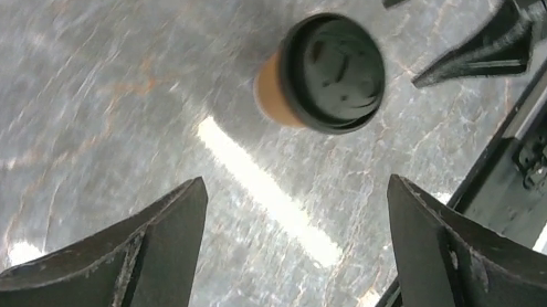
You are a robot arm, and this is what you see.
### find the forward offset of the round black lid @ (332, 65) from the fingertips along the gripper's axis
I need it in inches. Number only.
5.8

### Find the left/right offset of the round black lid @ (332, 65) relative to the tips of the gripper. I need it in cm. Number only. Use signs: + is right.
2.4

